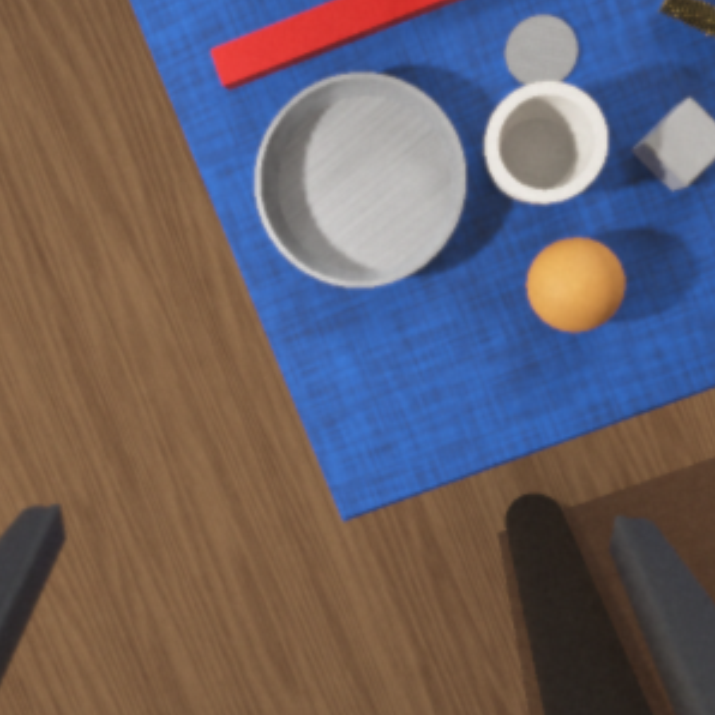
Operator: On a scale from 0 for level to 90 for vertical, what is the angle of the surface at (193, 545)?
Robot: roughly 0 deg
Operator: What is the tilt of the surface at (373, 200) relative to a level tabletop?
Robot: roughly 0 deg
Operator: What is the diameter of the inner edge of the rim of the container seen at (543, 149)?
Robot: roughly 3 centimeters
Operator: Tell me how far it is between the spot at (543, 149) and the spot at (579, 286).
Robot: roughly 6 centimeters
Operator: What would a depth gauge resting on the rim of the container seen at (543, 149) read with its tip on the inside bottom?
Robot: roughly 3 centimeters
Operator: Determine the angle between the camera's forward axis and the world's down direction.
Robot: roughly 10 deg
